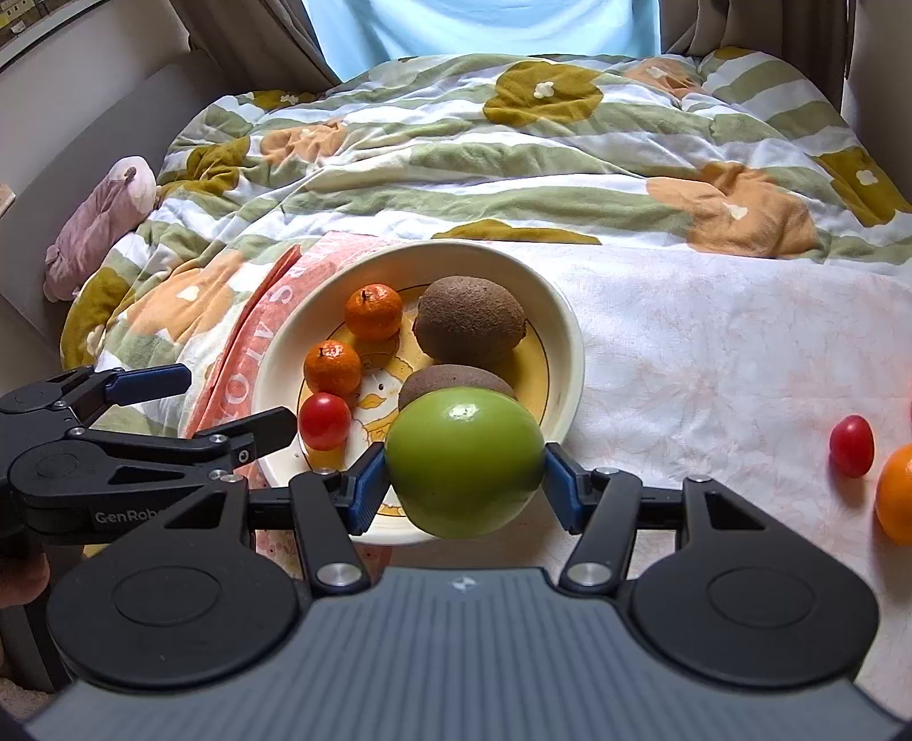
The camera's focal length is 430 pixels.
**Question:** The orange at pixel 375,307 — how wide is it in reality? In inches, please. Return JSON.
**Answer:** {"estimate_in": 1.5}

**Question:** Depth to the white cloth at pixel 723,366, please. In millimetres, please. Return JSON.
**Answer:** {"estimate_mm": 224}

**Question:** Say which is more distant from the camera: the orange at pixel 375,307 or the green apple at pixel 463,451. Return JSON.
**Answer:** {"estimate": "orange"}

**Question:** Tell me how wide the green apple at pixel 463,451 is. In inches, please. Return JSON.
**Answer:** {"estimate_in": 1.9}

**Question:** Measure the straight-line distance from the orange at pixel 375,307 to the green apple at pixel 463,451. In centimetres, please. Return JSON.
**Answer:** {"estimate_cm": 16.9}

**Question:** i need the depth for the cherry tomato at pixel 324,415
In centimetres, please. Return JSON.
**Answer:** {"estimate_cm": 23.5}

